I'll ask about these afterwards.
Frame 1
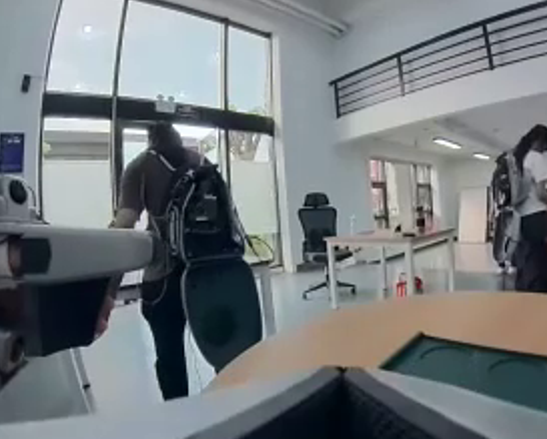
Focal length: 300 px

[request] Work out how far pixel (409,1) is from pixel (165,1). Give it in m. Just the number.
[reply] 3.80
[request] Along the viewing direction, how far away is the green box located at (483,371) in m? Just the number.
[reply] 0.30
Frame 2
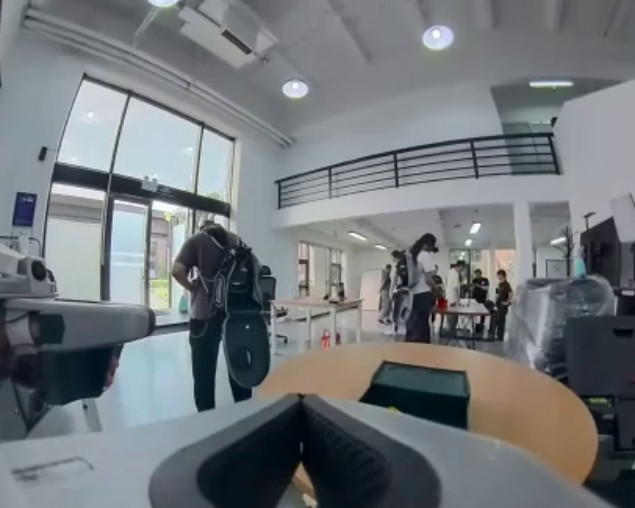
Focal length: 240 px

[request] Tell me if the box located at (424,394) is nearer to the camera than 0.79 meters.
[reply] yes
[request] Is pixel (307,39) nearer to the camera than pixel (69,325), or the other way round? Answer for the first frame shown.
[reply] pixel (69,325)
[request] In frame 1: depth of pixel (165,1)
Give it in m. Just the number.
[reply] 3.90
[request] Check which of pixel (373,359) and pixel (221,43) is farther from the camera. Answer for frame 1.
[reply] pixel (221,43)
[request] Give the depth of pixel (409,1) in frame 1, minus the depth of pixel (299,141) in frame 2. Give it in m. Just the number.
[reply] -1.75
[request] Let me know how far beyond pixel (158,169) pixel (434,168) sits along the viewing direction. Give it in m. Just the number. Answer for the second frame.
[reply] 0.54
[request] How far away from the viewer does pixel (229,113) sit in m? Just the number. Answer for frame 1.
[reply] 4.55
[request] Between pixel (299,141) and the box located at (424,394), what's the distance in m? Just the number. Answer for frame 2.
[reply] 6.12
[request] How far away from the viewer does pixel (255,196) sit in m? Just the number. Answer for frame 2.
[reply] 5.23
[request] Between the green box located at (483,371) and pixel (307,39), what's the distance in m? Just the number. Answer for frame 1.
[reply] 5.95
